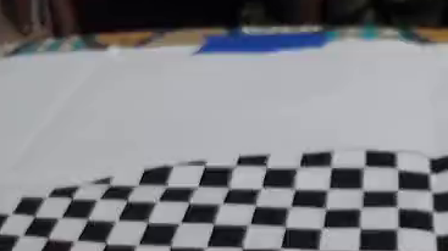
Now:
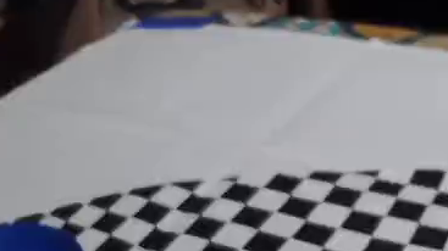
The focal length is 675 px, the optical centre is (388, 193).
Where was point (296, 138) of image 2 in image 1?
[39, 159]
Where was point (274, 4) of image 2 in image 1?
[39, 27]
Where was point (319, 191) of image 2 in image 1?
[58, 208]
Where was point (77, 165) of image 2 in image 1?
out of view
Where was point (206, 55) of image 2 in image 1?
out of view
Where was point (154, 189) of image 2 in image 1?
out of view
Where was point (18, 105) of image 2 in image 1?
out of view
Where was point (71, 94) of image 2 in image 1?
out of view
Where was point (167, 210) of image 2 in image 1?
out of view
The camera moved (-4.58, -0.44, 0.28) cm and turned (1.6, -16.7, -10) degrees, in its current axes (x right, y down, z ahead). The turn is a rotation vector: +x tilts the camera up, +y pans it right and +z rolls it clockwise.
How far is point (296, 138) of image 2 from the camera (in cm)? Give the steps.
Same point in image 1: (39, 159)
Lens distortion: too large to triangulate
Depth by eye ~ 45.8 cm
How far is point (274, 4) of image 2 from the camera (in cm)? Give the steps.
Same point in image 1: (39, 27)
Lens distortion: too large to triangulate
Depth by eye ~ 120.6 cm
